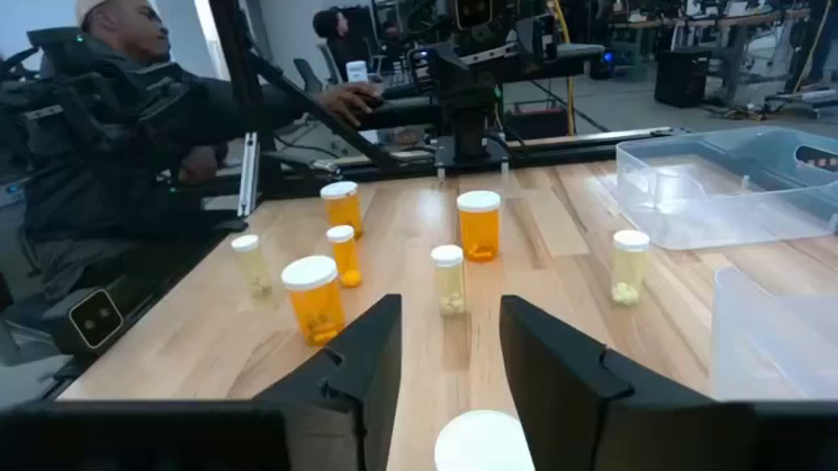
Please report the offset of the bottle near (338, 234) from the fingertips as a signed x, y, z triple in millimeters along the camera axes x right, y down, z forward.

[-87, -23, 304]

